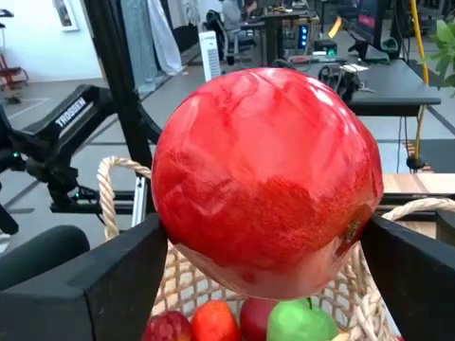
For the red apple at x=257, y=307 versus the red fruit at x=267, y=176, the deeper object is the red apple.
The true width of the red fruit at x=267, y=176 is 2.7 in.
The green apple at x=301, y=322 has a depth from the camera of 13.0 in.
